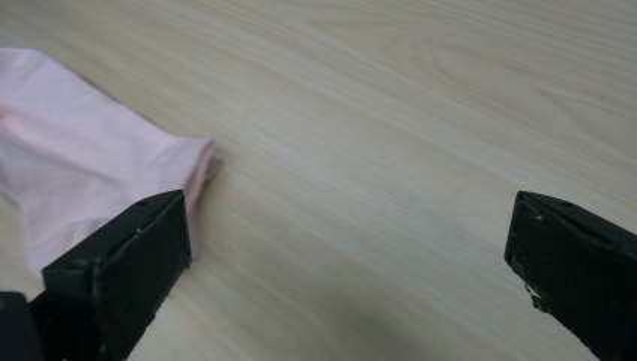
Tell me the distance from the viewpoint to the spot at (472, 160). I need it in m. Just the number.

0.182

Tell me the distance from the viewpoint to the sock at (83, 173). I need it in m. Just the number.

0.190

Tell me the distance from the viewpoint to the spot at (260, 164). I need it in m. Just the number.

0.188

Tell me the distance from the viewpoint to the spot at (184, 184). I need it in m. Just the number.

0.177

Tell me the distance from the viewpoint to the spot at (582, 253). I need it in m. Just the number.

0.066

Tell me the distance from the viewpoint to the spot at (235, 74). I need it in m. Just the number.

0.220

